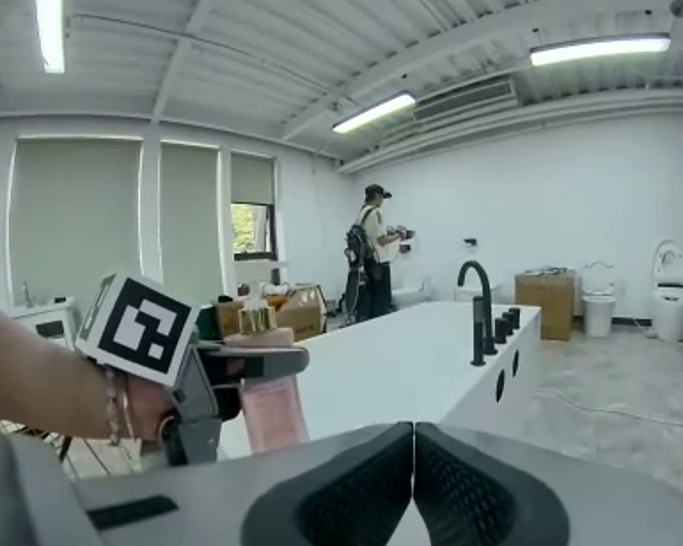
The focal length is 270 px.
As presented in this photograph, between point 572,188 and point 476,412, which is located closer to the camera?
point 476,412

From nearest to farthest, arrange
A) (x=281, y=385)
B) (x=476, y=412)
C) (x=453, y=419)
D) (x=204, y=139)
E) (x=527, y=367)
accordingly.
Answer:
(x=281, y=385), (x=453, y=419), (x=476, y=412), (x=527, y=367), (x=204, y=139)

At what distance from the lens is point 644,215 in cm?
163.3

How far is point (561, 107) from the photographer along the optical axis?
6.386ft

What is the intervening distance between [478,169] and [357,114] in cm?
168.5

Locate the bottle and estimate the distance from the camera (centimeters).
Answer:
[274,412], 24.4 centimeters

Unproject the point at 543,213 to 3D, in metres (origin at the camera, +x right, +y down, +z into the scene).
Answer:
(2.311, -0.764, 2.516)

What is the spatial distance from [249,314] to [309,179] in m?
4.316

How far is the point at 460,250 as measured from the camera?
338.5cm

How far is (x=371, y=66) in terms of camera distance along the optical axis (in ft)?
7.862

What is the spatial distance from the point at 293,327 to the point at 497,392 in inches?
88.58

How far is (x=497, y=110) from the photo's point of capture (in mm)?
2476

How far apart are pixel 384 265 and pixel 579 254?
7.349 ft

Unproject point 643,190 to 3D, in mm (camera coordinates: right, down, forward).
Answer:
(3057, -1000, 1627)

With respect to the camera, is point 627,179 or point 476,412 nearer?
point 476,412

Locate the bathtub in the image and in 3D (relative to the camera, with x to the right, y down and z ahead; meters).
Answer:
(382, 357), at (0.122, 0.267, 0.813)

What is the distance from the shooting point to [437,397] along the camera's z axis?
1.622 ft

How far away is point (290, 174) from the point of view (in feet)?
13.501

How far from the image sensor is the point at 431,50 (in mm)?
1884
